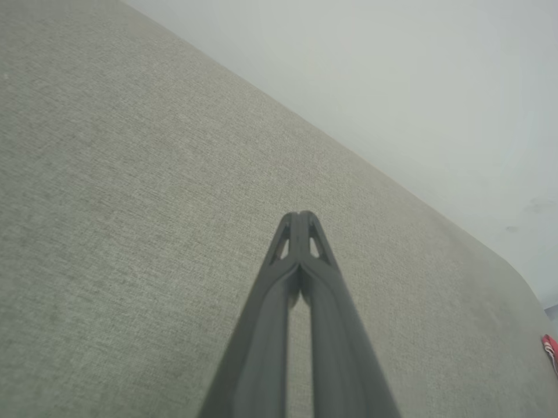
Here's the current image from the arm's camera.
In this image, the depth of the point at 176,386 is roughly 16.1 centimeters.
Seen from the camera, of the point at 461,72 and the point at 150,252 the further one is the point at 461,72.
A string stretched from the point at 150,252 to the point at 176,386 would measure 7.9 centimeters.
Between the point at 28,180 and the point at 499,72, the lens is nearest to the point at 28,180.
Seen from the camera, the point at 415,353 lies at a depth of 25.2 centimeters.
